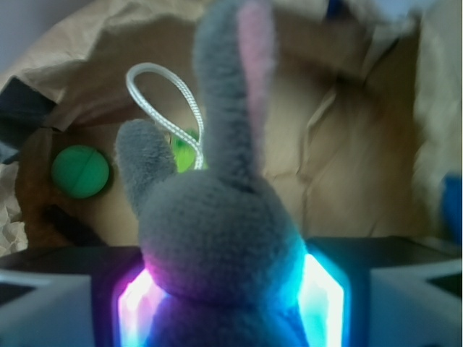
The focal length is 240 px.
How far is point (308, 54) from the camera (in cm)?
14.6
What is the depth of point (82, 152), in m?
0.171
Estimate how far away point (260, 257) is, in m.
0.061
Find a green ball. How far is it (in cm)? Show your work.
Pixel: (79, 168)
Opposite edges: (61, 152), (99, 190)
Size in the image = sqrt((99 - 61)**2 + (190 - 152)**2) = 54 px
True size ~ 3.9 cm
Depth = focal length * true size / size in the image = 240 * 3.9 / 54 = 17.3 cm
